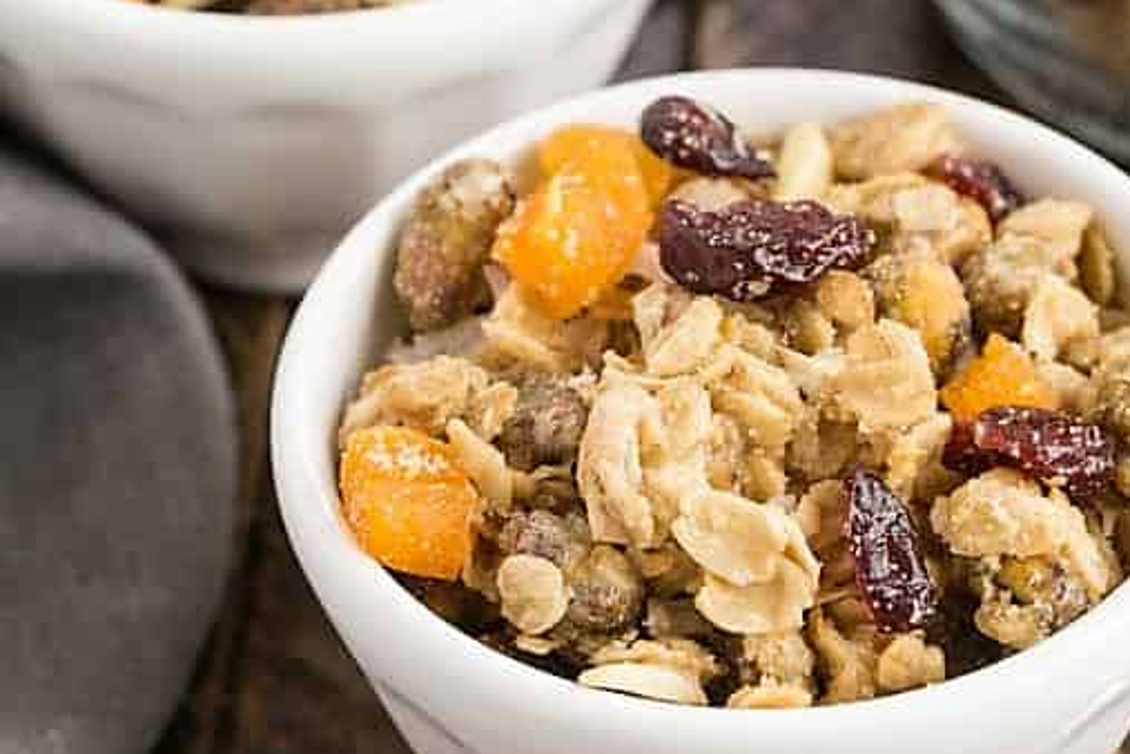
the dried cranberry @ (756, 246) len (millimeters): 21
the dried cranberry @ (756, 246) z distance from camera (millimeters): 434
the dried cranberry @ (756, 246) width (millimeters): 10
